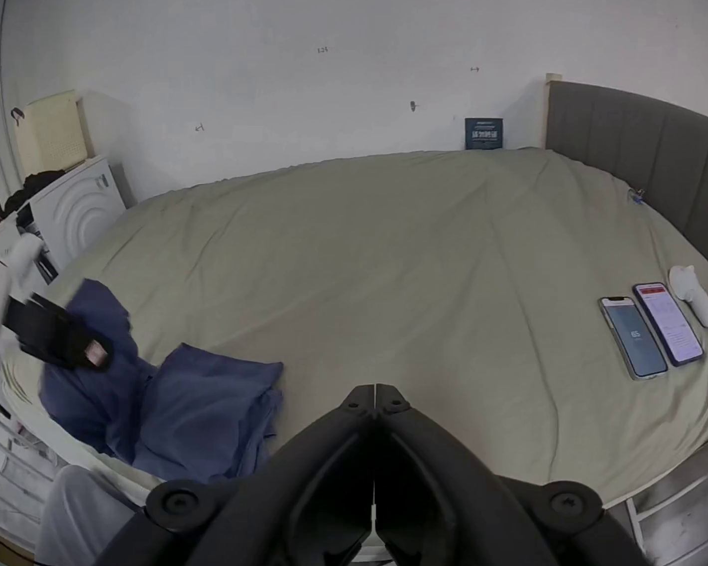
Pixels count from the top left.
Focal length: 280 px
Give me the depth of the surface at [214, 96].
A: 70.5 inches
B: 39.3 inches
C: 21.9 inches
B
Give me the depth of the surface at [438, 129].
A: 22.6 inches
B: 41.2 inches
B
Give me the depth of the surface at [392, 241].
A: 41.0 inches
B: 20.0 inches
B
Give me the depth of the surface at [243, 188].
A: 57.0 inches
B: 87.9 inches
C: 135.4 inches
D: 37.0 inches
D
Give me the depth of the surface at [306, 110].
A: 65.6 inches
B: 40.8 inches
B
Give me the depth of the surface at [254, 353].
A: 8.6 inches
B: 22.9 inches
C: 14.1 inches
C
